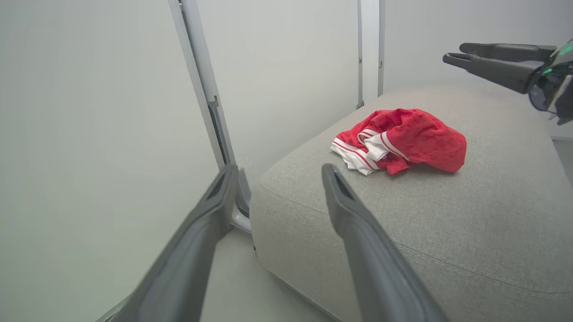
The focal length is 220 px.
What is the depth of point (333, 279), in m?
0.369
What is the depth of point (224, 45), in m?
0.660
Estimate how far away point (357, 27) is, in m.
1.281
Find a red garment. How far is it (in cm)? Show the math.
Location: (402, 138)
Opposite edges: (397, 108), (399, 172)
Apparent size = √((399 - 397)² + (172 - 108)²) = 64 px
Actual size ≈ 10.8 cm
Depth = focal length · actual size / apparent size = 220 · 10.8 / 64 = 37.1 cm
